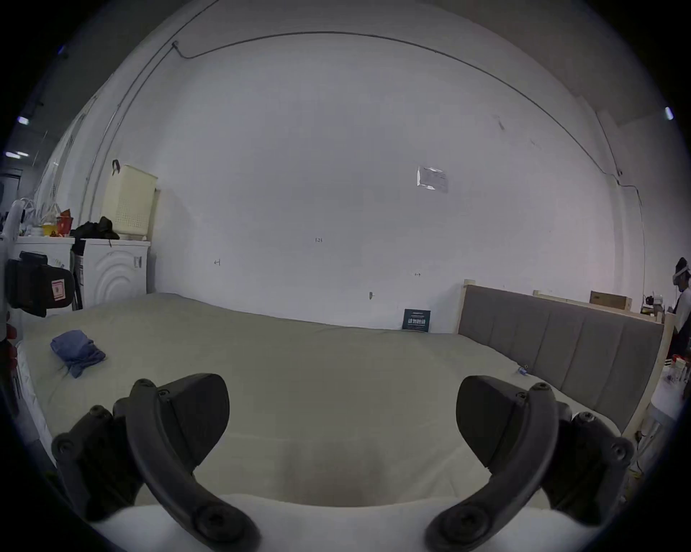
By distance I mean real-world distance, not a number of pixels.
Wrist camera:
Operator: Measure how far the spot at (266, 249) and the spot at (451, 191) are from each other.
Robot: 123.5 cm
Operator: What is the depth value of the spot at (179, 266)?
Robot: 111.3 cm
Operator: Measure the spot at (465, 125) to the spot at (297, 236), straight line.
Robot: 154.2 cm
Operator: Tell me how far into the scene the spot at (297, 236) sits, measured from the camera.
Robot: 114.1 cm
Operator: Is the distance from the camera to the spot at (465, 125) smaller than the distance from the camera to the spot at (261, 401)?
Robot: no
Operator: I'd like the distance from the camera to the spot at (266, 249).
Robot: 113.7 cm
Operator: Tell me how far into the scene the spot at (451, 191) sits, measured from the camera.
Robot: 116.3 cm
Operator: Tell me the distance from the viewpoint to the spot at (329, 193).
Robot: 113.2 cm
